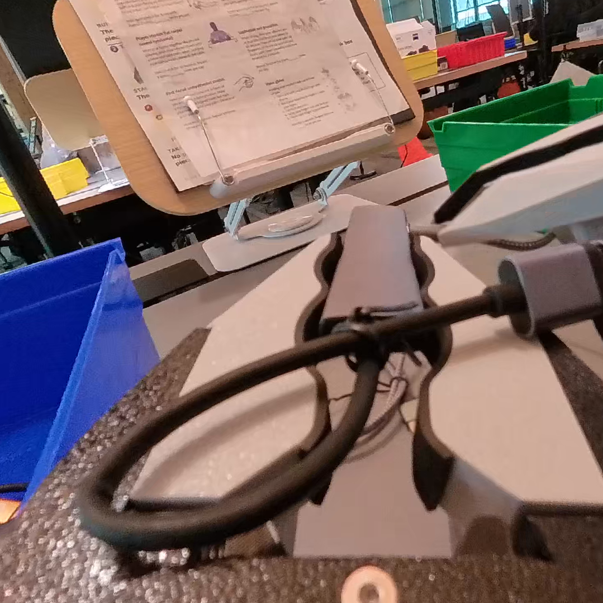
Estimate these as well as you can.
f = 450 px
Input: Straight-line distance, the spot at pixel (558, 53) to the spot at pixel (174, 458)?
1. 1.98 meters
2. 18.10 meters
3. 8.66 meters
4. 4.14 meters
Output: 4
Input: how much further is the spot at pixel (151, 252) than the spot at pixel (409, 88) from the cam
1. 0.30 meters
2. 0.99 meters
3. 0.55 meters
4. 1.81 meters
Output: 4
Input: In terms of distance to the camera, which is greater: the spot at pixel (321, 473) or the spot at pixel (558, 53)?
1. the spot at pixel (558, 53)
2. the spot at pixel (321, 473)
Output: 1
